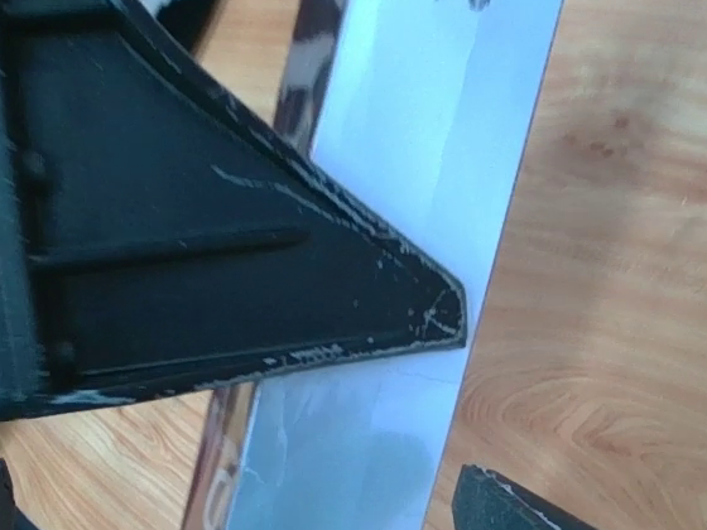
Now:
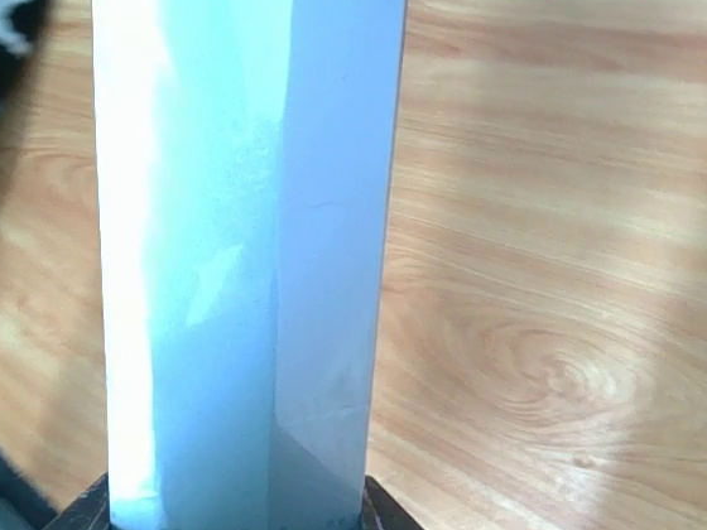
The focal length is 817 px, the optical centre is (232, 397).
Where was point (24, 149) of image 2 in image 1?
hidden
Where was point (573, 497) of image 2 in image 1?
out of view
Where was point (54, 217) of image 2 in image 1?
hidden
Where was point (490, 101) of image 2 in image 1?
out of view
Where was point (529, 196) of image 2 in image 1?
out of view
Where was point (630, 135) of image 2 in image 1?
out of view
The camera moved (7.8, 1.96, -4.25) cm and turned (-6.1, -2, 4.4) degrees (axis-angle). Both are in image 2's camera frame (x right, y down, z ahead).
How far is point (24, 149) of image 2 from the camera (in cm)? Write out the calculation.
Match in image 1: hidden, so can't triangulate
Depth: about 50.7 cm
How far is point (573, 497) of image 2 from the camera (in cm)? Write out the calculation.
Match in image 1: out of view, so can't triangulate
Depth: about 24.5 cm
